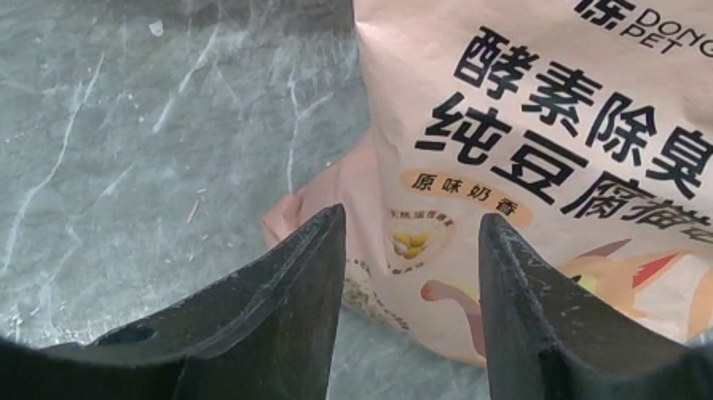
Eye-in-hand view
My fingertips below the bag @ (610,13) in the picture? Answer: Yes.
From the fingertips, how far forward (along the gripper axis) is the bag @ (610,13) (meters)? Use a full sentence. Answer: Moving straight along its axis, the tool tip reaches the level of the bag @ (610,13) after 0.069 meters.
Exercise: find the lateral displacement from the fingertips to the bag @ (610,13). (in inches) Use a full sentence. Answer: I need to move sideways to line up with the bag @ (610,13), and the move is 2.2 inches right.
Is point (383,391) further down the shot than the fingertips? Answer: Yes.
